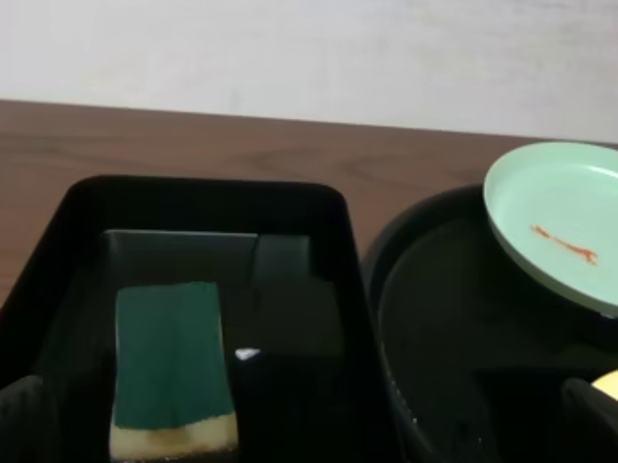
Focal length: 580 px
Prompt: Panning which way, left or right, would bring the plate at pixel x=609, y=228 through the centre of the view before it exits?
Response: right

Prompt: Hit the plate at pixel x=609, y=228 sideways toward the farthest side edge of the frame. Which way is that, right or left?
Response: left

